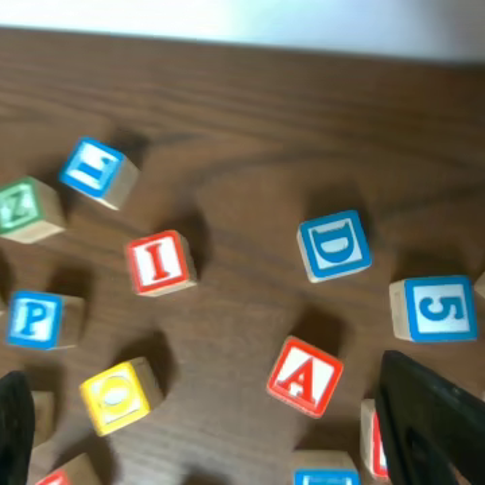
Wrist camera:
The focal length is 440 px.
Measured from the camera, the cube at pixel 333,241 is 9 inches away.
